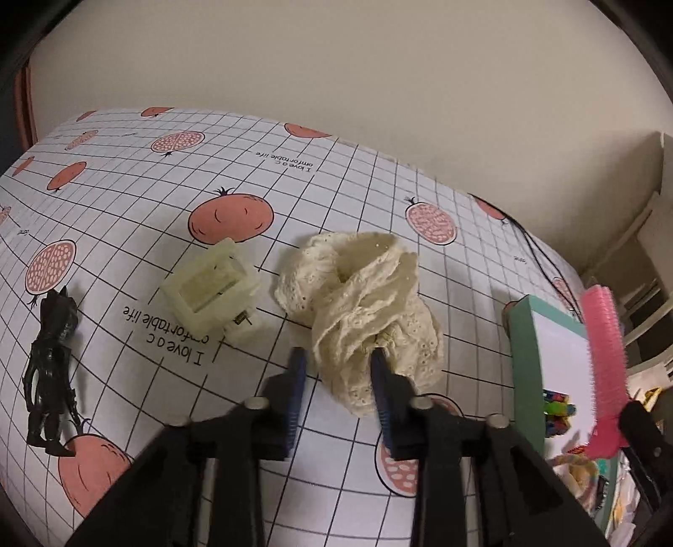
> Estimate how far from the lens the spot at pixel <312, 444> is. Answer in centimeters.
12.0cm.
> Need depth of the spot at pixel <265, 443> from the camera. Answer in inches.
2.5in.
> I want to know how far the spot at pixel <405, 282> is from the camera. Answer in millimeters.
140mm.
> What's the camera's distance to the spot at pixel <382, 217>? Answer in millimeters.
240mm.
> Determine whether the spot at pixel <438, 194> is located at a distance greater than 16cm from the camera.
Yes.
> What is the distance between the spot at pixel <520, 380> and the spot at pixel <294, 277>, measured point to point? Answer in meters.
0.196m.
